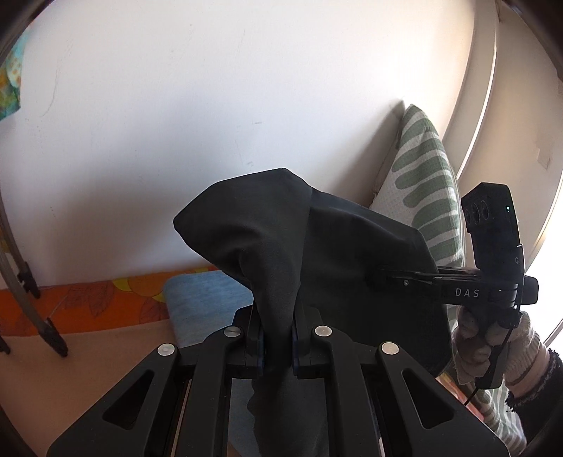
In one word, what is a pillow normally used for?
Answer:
Sleeping
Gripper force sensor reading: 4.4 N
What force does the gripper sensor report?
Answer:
4.4 N
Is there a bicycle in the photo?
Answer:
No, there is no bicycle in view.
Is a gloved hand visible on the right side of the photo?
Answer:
Yes, it is.
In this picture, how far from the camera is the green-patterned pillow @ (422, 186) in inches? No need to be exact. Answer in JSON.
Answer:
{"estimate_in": 15}
